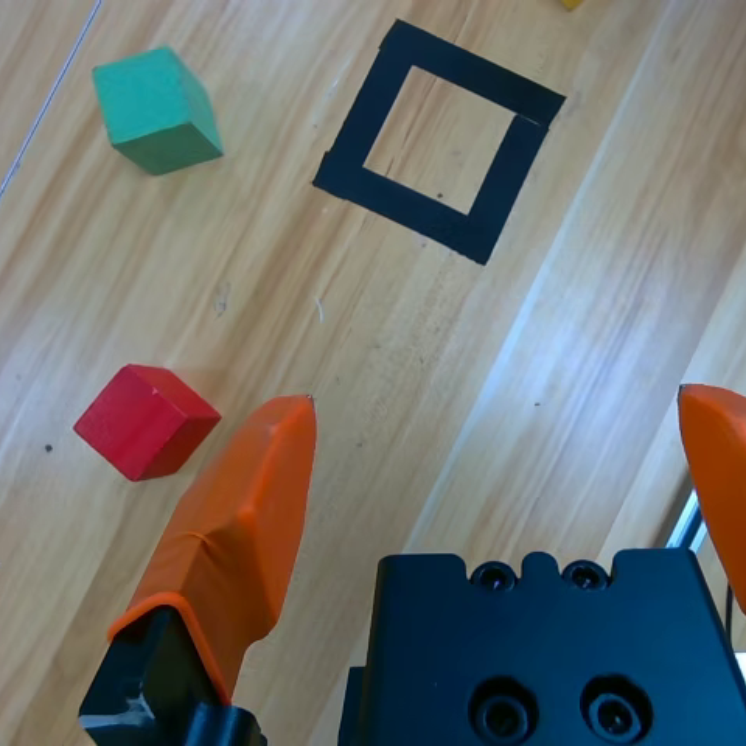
Which side edge of the image, right or left, would the red cube at 148,420 reach if pushed sideways along the longest route out?
right
After a quarter turn counterclockwise, is the square at 407,47 below or above the red cube at 148,420?
above
Would nudging the square at 407,47 rightward in the camera's view give it more room from the green cube at 156,104?
yes
If paint floods the photo upward from the bottom, does the square at 407,47 stay clear of it longer than the red cube at 148,420?
yes
Claim one: the square at 407,47 is bigger than the green cube at 156,104. Claim two: the green cube at 156,104 is bigger than the square at 407,47. Which claim is false, claim one or claim two?
claim two
